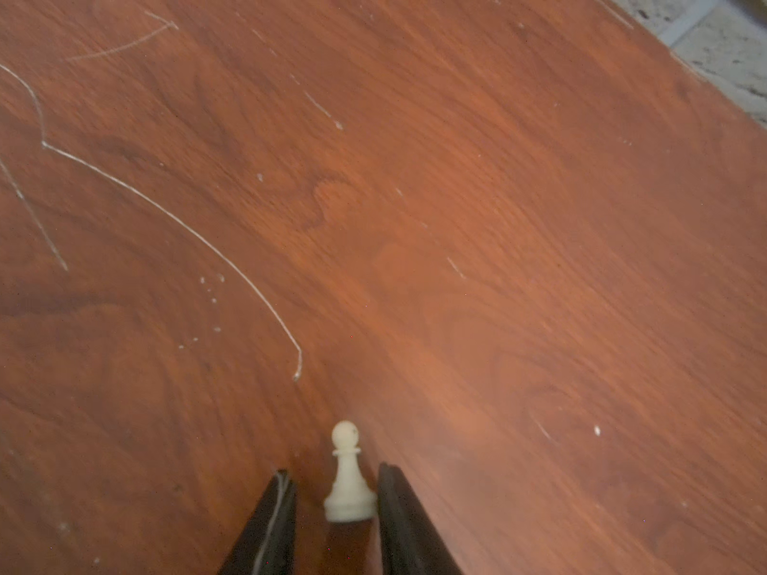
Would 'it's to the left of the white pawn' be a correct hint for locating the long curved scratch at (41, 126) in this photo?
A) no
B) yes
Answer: B
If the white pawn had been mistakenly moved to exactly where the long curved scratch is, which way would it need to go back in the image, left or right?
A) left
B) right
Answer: B
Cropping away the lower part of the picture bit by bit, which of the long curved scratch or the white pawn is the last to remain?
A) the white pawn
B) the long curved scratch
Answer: B
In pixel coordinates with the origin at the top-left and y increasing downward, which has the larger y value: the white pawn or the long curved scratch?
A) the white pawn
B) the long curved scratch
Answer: A
